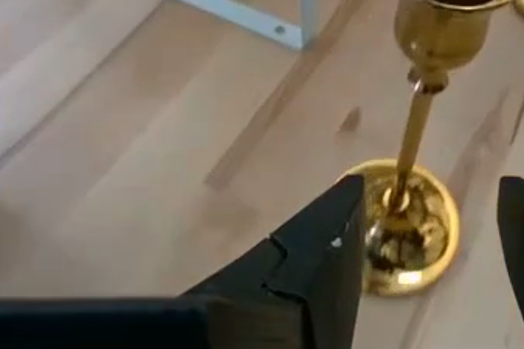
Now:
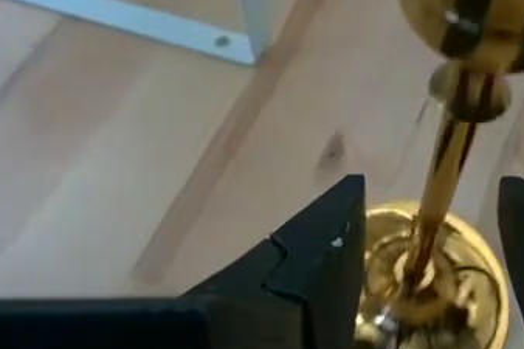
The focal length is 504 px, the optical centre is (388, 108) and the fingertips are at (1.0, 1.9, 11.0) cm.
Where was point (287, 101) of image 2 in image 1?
[322, 81]
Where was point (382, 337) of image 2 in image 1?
[373, 242]
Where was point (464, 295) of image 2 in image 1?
[424, 229]
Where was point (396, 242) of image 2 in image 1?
[385, 184]
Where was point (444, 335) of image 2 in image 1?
[408, 246]
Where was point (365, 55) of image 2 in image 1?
[385, 53]
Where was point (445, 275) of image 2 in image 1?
[416, 211]
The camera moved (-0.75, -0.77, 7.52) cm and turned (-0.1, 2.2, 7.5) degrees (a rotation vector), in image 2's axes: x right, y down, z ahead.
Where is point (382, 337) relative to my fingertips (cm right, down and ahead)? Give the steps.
Same point in image 1: (373, 242)
Lens distortion: small
Without the rotation = (373, 242) rotated by (0.1, -2.2, -7.5) degrees = (371, 243)
Disparity in y = 243 - 337 = -94 px
Pixels from centre = 243 - 108 = 135 px
Depth = (focal length * move down - pixels from centre * move ahead) / disparity = (504 * (-0.77) - 135 * 7.52) / (-94) = (-388.08 - 1015.2) / (-94) = -1403.28 / (-94) = 14.9 cm
Right of the camera = (x - centre x) * depth / focal length = (382 - 388) * 14.9 / 504 = -0.2 cm
Down from the camera = (y - centre y) * depth / focal length = (337 - 108) * 14.9 / 504 = 6.8 cm
Offset = (right, down, depth) - fingertips = (-0.2, 6.8, 14.9) - (1.0, 1.9, 11.0) = (-1.2, 4.9, 3.9) cm
If I closed now, would that point be between the fingertips? no
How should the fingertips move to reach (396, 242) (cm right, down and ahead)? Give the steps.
Same point in image 1: (385, 184)
Lens distortion: small
Without the rotation = (385, 184) rotated by (0.1, -2.2, -7.5) degrees = (376, 184)
Disparity in y = 184 - 242 = -58 px
Pixels from centre = 184 - 108 = 76 px
Depth = (focal length * move down - pixels from centre * move ahead) / disparity = (504 * (-0.77) - 76 * 7.52) / (-58) = (-388.08 - 571.52) / (-58) = -959.6 / (-58) = 16.5 cm
Right of the camera = (x - centre x) * depth / focal length = (396 - 388) * 16.5 / 504 = 0.3 cm
Down from the camera = (y - centre y) * depth / focal length = (242 - 108) * 16.5 / 504 = 4.4 cm
Offset = (right, down, depth) - fingertips = (0.3, 4.4, 16.5) - (1.0, 1.9, 11.0) = (-0.7, 2.5, 5.5) cm
If I closed now, would that point be between the fingertips? no
